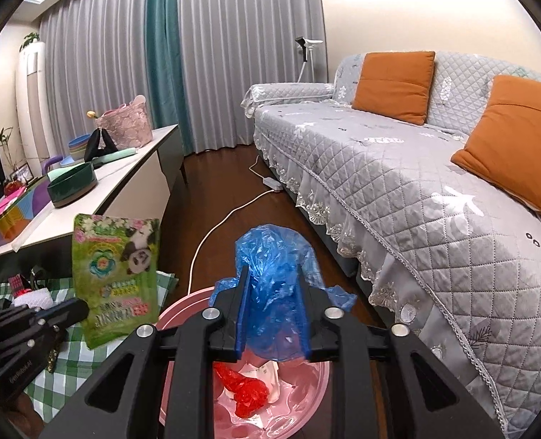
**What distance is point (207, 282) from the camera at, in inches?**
Looking through the camera, point (207, 282) is about 27.1in away.

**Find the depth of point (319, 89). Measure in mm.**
Looking through the camera, point (319, 89) is about 1468mm away.

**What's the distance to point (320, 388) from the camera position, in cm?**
Point (320, 388) appears at a camera distance of 18.8cm.

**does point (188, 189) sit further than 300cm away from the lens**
no

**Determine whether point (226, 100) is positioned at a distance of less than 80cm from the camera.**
no

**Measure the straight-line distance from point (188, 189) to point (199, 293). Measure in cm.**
Point (199, 293) lies at a distance from point (188, 189) of about 115.3cm.

